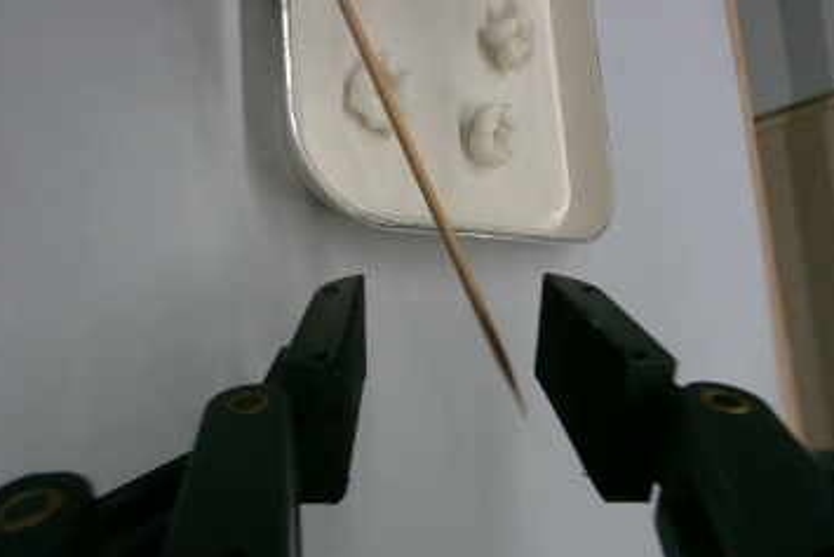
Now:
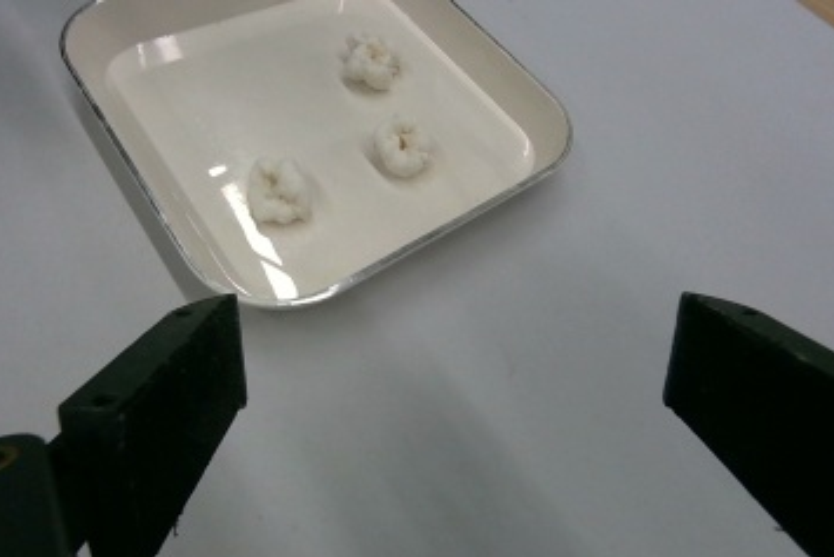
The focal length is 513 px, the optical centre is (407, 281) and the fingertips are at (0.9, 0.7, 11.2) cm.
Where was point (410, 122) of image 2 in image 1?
[513, 119]
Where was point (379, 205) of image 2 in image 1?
[443, 169]
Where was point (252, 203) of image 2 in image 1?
[354, 84]
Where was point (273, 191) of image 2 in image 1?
[380, 91]
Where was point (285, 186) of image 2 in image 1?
[397, 96]
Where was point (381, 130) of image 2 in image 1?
[491, 110]
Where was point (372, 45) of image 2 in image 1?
[522, 25]
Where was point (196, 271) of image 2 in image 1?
[290, 108]
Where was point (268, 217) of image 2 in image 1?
[363, 111]
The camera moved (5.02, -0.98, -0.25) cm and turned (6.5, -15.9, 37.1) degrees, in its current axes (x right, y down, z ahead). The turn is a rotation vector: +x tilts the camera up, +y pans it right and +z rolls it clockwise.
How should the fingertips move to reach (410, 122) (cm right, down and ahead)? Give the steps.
Same point in image 1: (513, 119)
Lens distortion: small
Without the rotation = (513, 119) rotated by (-6.5, 15.9, -37.1) degrees = (547, 92)
Parallax in x = 547 − 410 = 137 px
Pixels from centre = 547 − 407 = 140 px
Depth = (focal length × move right − pixels from centre × move ahead) ÷ parallax = (513 × 5.02 − 140 × (-0.25)) ÷ 137 = (2575.26 − (-35)) ÷ 137 = 2610.26 ÷ 137 = 19.1 cm
Right of the camera = (x − centre x) × depth ÷ focal length = (410 − 407) × 19.1 ÷ 513 = 0.1 cm
Down from the camera = (y − centre y) × depth ÷ focal length = (122 − 281) × 19.1 ÷ 513 = -5.9 cm
Offset = (right, down, depth) − fingertips = (0.1, -5.9, 19.1) − (0.9, 0.7, 11.2) = (-0.8, -6.6, 7.9) cm
Is that point where the fingertips would close? no
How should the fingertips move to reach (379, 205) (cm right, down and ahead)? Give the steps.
Same point in image 1: (443, 169)
Lens distortion: small
Without the rotation = (443, 169) rotated by (-6.5, 15.9, -37.1) degrees = (520, 178)
Parallax in x = 520 − 379 = 141 px
Pixels from centre = 520 − 407 = 113 px
Depth = (focal length × move right − pixels from centre × move ahead) ÷ parallax = (513 × 5.02 − 113 × (-0.25)) ÷ 141 = (2575.26 − (-28.25)) ÷ 141 = 2603.51 ÷ 141 = 18.5 cm
Right of the camera = (x − centre x) × depth ÷ focal length = (379 − 407) × 18.5 ÷ 513 = -1.0 cm
Down from the camera = (y − centre y) × depth ÷ focal length = (205 − 281) × 18.5 ÷ 513 = -2.7 cm
Offset = (right, down, depth) − fingertips = (-1.0, -2.7, 18.5) − (0.9, 0.7, 11.2) = (-1.9, -3.4, 7.3) cm
Is that point where the fingertips would close? no
